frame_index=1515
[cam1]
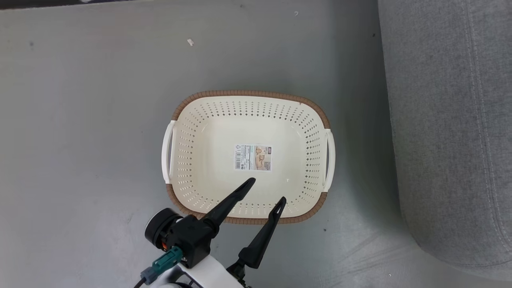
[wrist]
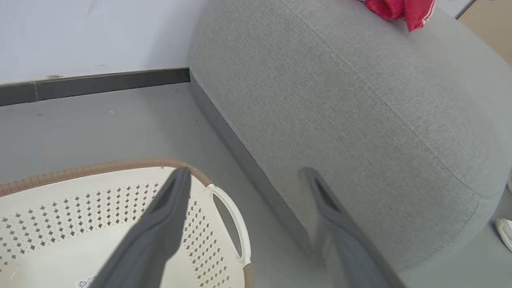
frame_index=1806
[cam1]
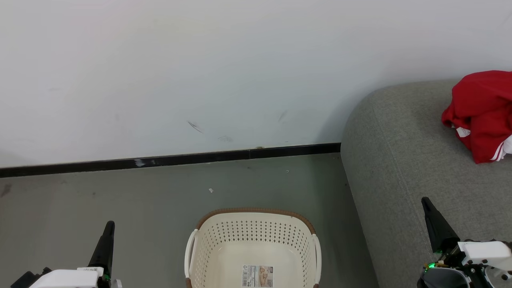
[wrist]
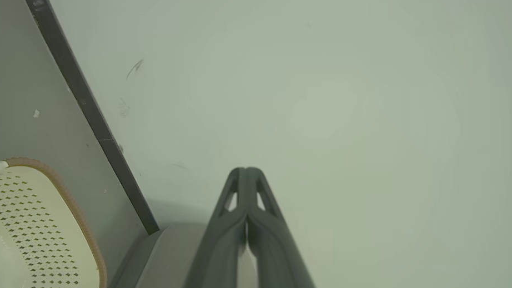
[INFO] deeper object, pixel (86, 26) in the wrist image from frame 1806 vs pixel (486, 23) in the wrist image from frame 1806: pixel (86, 26) in the wrist image from frame 1806
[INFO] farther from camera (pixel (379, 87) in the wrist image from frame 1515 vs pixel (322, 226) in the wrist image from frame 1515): pixel (379, 87) in the wrist image from frame 1515
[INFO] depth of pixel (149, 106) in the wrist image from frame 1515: 59.1cm
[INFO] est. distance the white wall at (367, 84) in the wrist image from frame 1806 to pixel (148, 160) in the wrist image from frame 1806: 52.7cm
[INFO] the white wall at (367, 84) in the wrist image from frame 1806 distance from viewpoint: 51.4cm
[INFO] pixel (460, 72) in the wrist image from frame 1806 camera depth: 47.7cm
